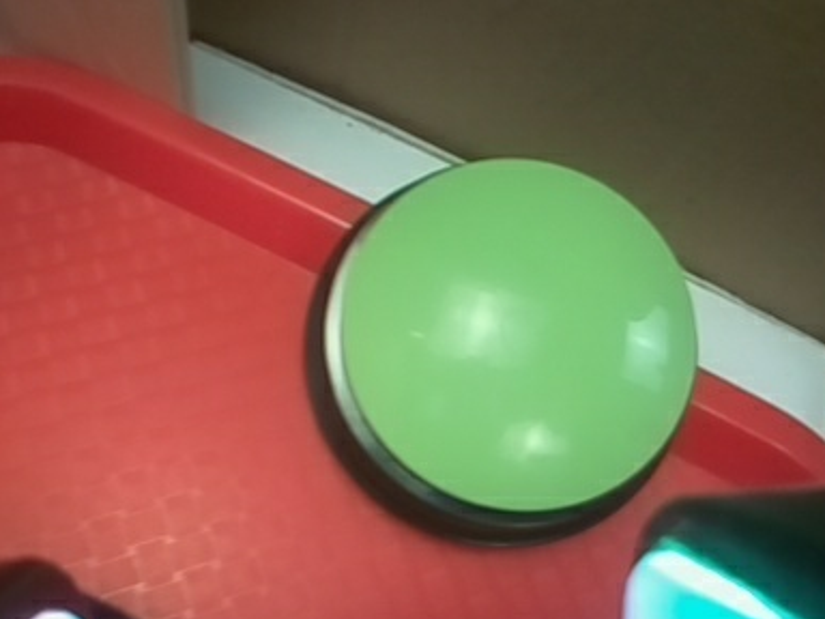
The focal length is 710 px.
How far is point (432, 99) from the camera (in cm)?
20.7
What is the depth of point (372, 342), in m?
0.142
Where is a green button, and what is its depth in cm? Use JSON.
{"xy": [512, 308], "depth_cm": 13.8}
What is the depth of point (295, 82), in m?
0.222
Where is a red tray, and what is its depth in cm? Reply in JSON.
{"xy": [16, 289], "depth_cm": 17.6}
